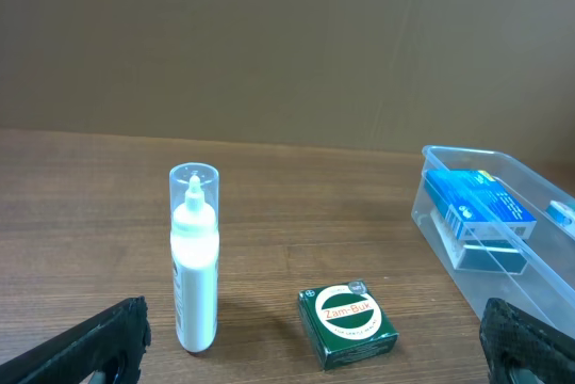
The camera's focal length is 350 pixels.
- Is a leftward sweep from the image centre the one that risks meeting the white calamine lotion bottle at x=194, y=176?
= yes
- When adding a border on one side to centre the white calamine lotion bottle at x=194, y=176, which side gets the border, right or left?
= left
